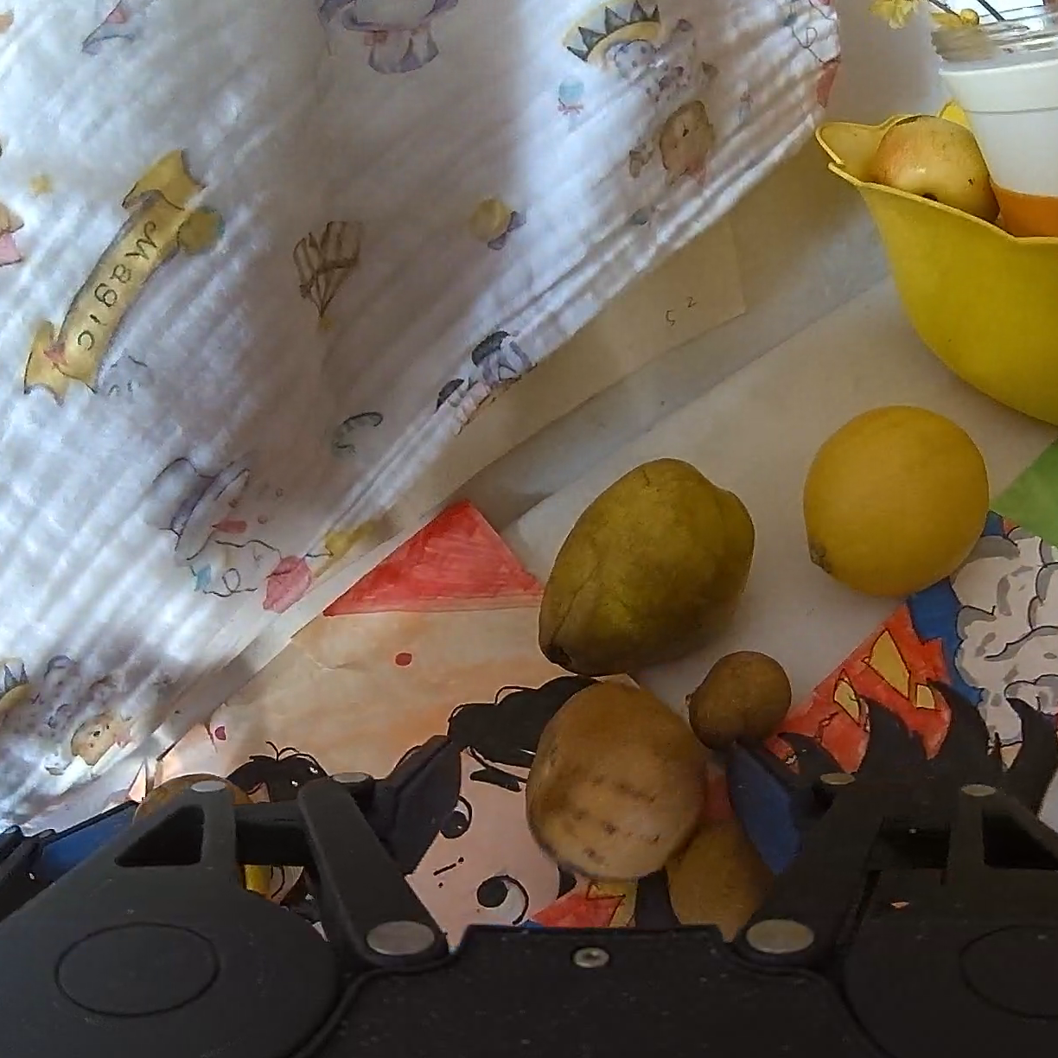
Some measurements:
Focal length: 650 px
**How far should the jaws open to grab the brownish fruit at (615, 786)?
[1] 0.041 m [2] 0.060 m [3] 0.027 m [4] 0.089 m**
1

